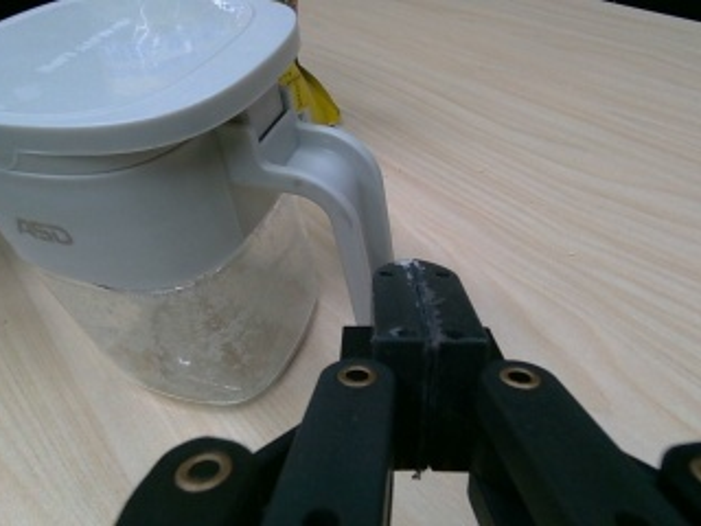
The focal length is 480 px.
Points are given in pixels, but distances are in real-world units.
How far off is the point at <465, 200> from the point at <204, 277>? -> 15.5 centimetres
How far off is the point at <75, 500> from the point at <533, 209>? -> 22.3 centimetres
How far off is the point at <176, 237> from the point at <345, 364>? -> 5.9 centimetres
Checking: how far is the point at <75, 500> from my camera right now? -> 15.4 centimetres
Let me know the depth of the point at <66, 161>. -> 9.6 centimetres
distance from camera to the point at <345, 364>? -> 7.6 centimetres
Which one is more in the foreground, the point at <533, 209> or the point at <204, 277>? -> the point at <204, 277>
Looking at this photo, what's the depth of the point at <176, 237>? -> 11.3 centimetres
